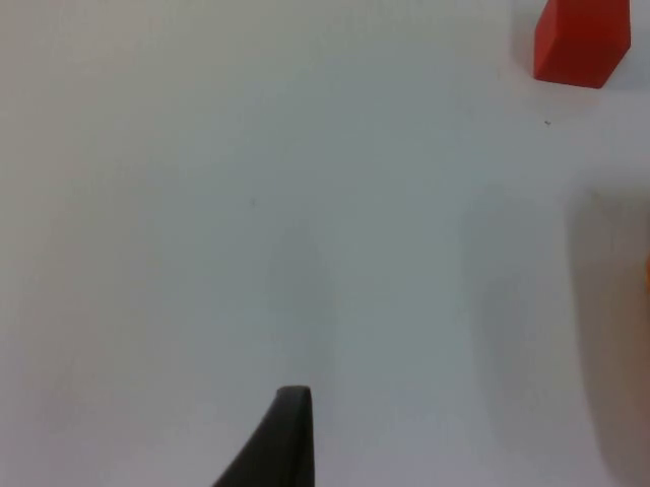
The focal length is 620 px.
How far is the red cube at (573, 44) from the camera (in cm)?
43.9
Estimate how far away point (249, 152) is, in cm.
42.9
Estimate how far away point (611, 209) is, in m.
0.418
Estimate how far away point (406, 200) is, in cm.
41.8
